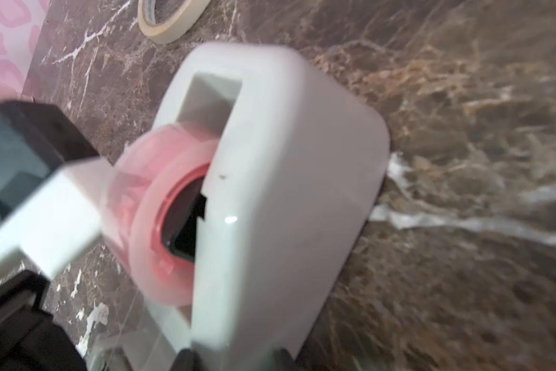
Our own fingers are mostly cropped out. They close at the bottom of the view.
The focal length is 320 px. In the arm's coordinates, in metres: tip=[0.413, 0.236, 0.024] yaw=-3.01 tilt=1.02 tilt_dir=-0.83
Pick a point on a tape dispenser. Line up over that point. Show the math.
Tape dispenser: at (274, 195)
Spot straight below the gripper: (234, 366)
Offset right in the image: about 0.030 m
Offset up in the image: about 0.040 m
Image right, in the arm's axes = (cos(yaw), sin(yaw)) = (cos(-3.01), sin(-3.01)) = (-0.991, -0.131)
Image up, in the arm's axes = (-sin(yaw), cos(yaw)) = (0.131, -0.991)
Move = offset right * image right + offset up * image up = 0.030 * (-0.991, -0.131) + 0.040 * (0.131, -0.991) = (-0.024, -0.044) m
Goal = tip + move = (0.413, 0.236) + (-0.024, -0.044) = (0.389, 0.192) m
Length of the move = sqrt((-0.024)^2 + (-0.044)^2) = 0.050 m
Lined up already (within 0.02 m)? 0.050 >= 0.02, so no
